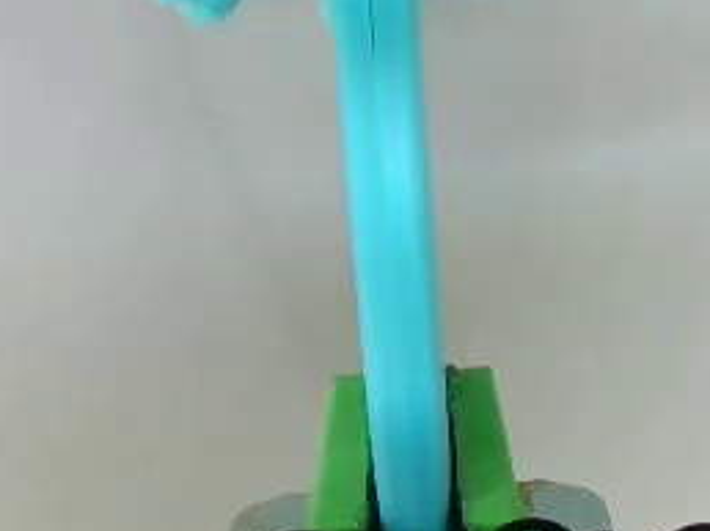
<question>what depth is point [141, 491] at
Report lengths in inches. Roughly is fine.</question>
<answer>I'd estimate 14 inches.</answer>
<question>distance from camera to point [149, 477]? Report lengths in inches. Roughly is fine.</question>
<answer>About 14 inches from the camera.</answer>
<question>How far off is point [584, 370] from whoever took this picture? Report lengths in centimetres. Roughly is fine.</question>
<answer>That's 33 centimetres.</answer>
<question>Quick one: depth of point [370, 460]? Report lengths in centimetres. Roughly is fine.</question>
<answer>Estimated at 12 centimetres.</answer>
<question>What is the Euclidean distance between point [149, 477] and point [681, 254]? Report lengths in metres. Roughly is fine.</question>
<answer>It's about 0.20 metres.</answer>
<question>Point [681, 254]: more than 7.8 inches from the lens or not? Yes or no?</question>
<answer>yes</answer>
